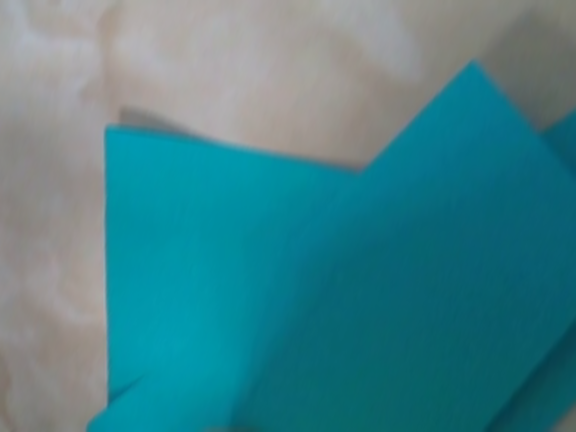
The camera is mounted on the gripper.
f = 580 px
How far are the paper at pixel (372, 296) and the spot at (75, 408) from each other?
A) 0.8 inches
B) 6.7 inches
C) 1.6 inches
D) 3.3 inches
D) 3.3 inches
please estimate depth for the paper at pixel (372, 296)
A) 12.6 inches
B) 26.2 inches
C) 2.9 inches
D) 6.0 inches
C) 2.9 inches
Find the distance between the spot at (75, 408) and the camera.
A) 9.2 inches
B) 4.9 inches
B) 4.9 inches
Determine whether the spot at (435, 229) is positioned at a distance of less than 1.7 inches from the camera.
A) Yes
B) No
B) No
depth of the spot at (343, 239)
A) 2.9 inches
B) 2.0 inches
A) 2.9 inches
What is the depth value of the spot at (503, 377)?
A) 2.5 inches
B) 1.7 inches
A) 2.5 inches
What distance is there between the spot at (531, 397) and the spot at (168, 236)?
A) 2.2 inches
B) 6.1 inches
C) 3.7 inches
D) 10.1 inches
A) 2.2 inches
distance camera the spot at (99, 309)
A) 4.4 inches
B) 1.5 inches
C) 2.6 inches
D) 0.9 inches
A) 4.4 inches
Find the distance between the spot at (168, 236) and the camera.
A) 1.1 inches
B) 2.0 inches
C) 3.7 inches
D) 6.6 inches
C) 3.7 inches
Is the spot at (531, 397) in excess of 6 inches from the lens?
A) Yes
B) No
B) No
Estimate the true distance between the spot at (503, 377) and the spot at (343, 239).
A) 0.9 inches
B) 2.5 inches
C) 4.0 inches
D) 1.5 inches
A) 0.9 inches
